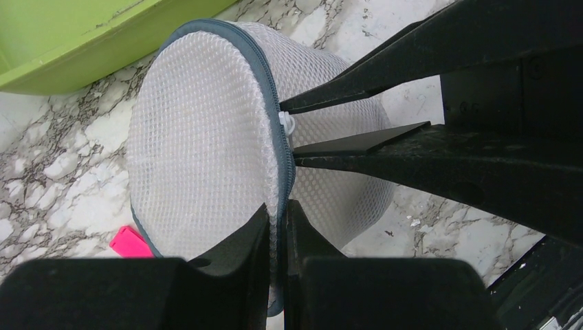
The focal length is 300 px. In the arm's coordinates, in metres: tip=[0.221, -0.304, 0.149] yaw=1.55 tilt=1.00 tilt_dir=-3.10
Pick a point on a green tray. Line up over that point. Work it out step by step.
Green tray: pixel (71, 40)
Spot straight below the gripper: (297, 205)
Error right in the picture ≈ -0.172 m
Error up in the picture ≈ 0.128 m
Picture right, in the arm's axes = (cos(yaw), sin(yaw)) = (cos(1.55), sin(1.55)) = (0.021, 1.000)
Picture up, in the arm's axes = (-sin(yaw), cos(yaw)) = (-1.000, 0.021)
Move = error right × picture right + error up × picture up = -0.172 × (0.021, 1.000) + 0.128 × (-1.000, 0.021) = (-0.132, -0.169) m
Target = tip + move = (0.221, -0.304) + (-0.132, -0.169) = (0.089, -0.473) m
Distance to move = √((-0.132)² + (-0.169)²) = 0.214 m
Already lined up (within 0.02 m)? 0.214 ≥ 0.02, so no
